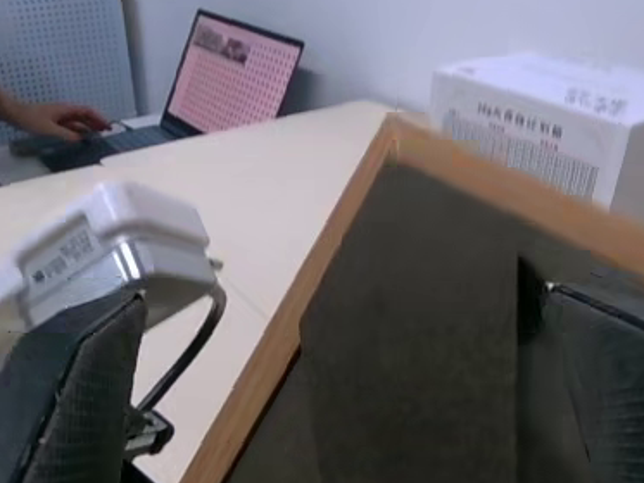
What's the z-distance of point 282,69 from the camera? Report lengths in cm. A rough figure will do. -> Approx. 101 cm.
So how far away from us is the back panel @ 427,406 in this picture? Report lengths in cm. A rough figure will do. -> Approx. 14 cm.
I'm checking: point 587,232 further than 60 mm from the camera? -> Yes.
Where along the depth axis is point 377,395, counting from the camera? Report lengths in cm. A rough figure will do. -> Approx. 14 cm.
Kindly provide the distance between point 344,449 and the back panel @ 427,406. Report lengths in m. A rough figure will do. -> Approx. 0.02 m.
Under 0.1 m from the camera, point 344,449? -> No.
